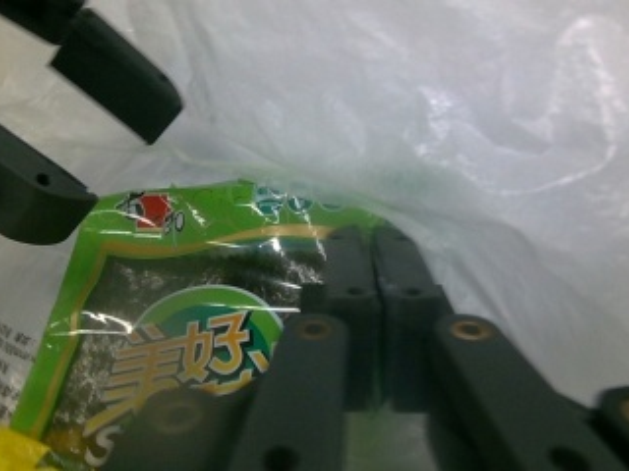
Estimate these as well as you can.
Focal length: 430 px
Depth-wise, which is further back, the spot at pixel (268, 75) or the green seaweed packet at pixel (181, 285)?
The spot at pixel (268, 75).
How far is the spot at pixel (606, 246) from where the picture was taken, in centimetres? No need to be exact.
About 13 centimetres.
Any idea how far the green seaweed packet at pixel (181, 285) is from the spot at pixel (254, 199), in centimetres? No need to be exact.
About 3 centimetres.
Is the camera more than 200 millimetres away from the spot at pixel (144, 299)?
No.
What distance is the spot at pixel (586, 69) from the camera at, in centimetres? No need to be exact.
About 15 centimetres.
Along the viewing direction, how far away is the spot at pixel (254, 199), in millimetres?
About 124 millimetres.
